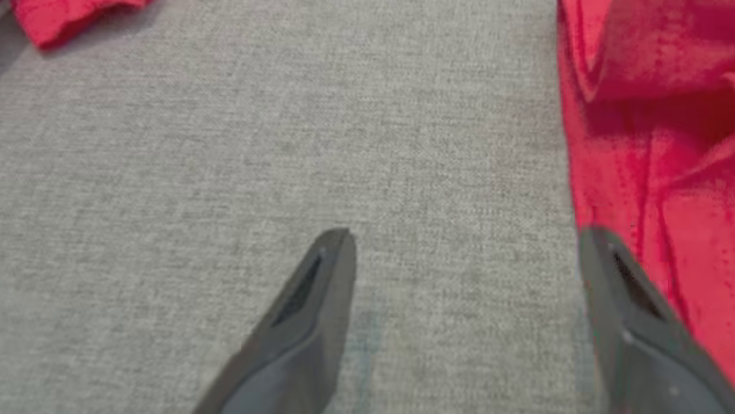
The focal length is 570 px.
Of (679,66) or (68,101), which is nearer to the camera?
(679,66)

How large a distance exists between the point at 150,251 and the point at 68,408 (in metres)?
0.036

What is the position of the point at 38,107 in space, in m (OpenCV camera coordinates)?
(-0.090, -0.028, 0.177)

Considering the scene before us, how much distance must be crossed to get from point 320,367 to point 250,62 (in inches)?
4.52

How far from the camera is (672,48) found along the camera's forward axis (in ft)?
0.360

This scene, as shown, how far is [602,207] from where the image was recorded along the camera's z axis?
0.124m

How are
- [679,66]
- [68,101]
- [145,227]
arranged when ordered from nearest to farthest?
[679,66] < [145,227] < [68,101]

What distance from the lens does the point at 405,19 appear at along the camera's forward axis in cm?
17.9

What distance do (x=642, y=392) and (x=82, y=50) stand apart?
0.186 meters

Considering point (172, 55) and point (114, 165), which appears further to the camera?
point (172, 55)

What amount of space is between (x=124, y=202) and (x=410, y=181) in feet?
0.226

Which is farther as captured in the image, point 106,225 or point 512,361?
point 106,225

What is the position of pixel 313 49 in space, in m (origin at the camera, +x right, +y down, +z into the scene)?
(-0.015, -0.047, 0.175)

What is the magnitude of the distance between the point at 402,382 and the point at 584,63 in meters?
0.086

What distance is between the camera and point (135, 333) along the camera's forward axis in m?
0.130

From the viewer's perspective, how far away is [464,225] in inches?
5.13

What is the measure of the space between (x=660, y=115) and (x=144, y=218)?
126 mm

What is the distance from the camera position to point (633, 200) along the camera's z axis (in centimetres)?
12.3

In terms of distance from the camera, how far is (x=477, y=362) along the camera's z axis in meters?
0.113

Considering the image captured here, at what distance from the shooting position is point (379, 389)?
114 mm

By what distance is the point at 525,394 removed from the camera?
108 millimetres

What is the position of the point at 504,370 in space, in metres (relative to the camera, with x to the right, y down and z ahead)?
(0.027, 0.033, 0.111)

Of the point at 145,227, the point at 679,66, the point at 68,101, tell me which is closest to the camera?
the point at 679,66
